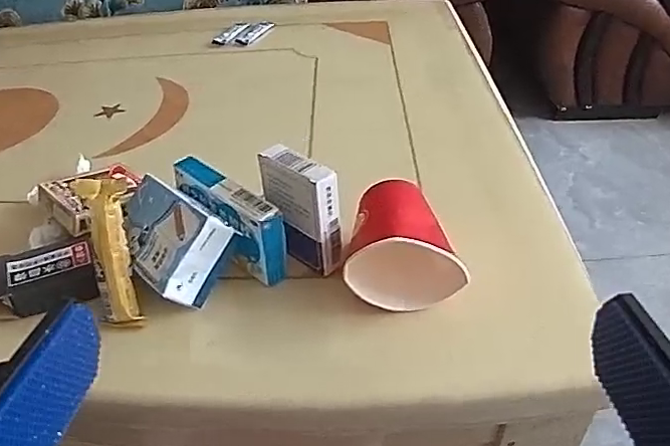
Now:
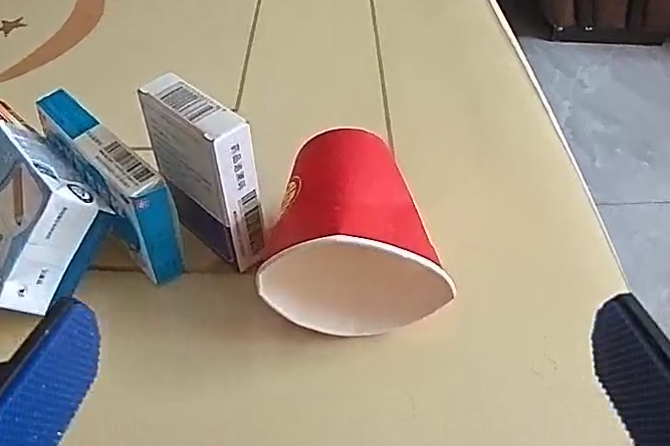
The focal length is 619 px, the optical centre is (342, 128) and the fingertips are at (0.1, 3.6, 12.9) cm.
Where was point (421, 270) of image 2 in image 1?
[447, 261]
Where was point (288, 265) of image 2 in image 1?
[363, 260]
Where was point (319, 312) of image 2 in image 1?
[384, 294]
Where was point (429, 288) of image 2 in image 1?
[453, 276]
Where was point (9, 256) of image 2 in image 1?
[174, 261]
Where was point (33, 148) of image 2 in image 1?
[180, 193]
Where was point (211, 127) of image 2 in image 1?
[313, 175]
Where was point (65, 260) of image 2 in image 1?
[210, 265]
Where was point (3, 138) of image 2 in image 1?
[159, 186]
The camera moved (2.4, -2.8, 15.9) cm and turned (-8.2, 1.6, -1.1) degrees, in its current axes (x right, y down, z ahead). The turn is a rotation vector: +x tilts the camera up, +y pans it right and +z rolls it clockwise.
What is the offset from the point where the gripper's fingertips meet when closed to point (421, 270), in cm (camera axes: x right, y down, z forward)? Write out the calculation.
Match in image 1: (447, 261)
Lens distortion: small
With the camera's turn undone = (447, 261) rotated by (8.2, -1.6, 1.1) degrees = (426, 172)
Disparity in y = 172 − 270 = -98 px
Pixels from centre = 172 − 128 = 44 px
Depth = (focal length × move down − pixels from centre × move ahead) / disparity = (619 × (-2.8) − 44 × 15.9) / (-98) = (-1733.2 − 699.6) / (-98) = -2432.8 / (-98) = 24.8 cm
Right of the camera ≈ 3.3 cm
Down from the camera ≈ 5.8 cm
Offset = (right, down, depth) − fingertips = (3.3, 5.8, 24.8) − (0.1, 3.6, 12.9) = (3.2, 2.2, 11.9) cm
Between the fingers? no
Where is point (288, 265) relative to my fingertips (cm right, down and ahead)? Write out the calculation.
Match in image 1: (363, 260)
Lens distortion: small
With the camera's turn undone = (363, 260) rotated by (8.2, -1.6, 1.1) degrees = (344, 170)
Disparity in y = 170 − 265 = -95 px
Pixels from centre = 170 − 128 = 42 px
Depth = (focal length × move down − pixels from centre × move ahead) / disparity = (619 × (-2.8) − 42 × 15.9) / (-95) = (-1733.2 − 667.8) / (-95) = -2401 / (-95) = 25.3 cm
Right of the camera = (x − centre x) × depth / focal length = (288 − 342) × 25.3 / 619 = -2.2 cm
Down from the camera = (y − centre y) × depth / focal length = (265 − 128) × 25.3 / 619 = 5.6 cm
Offset = (right, down, depth) − fingertips = (-2.2, 5.6, 25.3) − (0.1, 3.6, 12.9) = (-2.3, 2.0, 12.4) cm
Between the fingers? no
